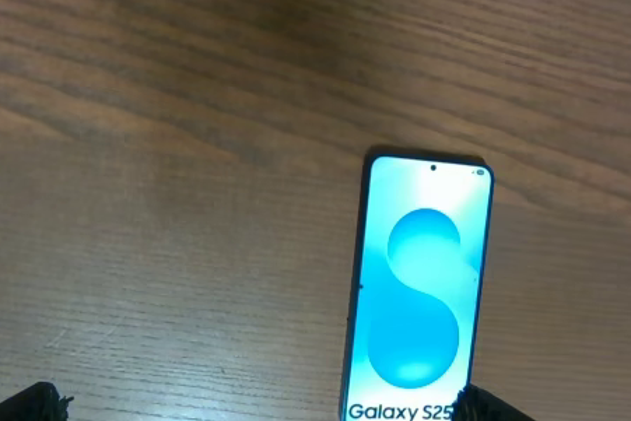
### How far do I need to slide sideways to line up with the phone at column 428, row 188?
9.3 cm to the right, roughly.

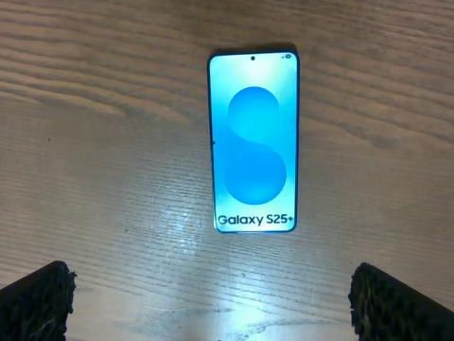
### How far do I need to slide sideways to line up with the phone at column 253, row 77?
3.3 cm to the right, roughly.

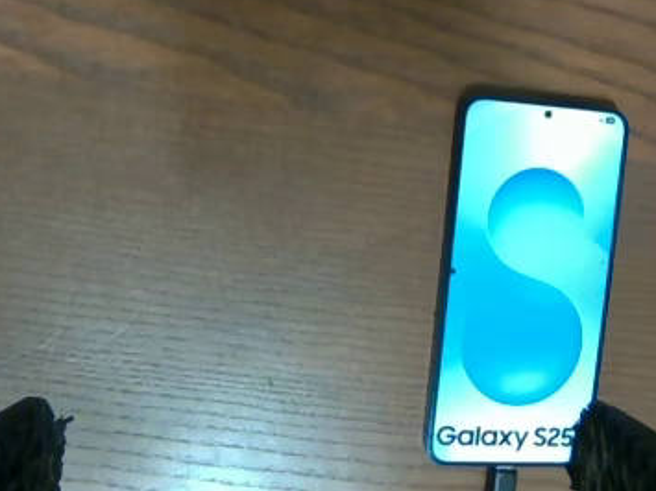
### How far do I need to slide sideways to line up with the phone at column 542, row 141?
9.3 cm to the right, roughly.

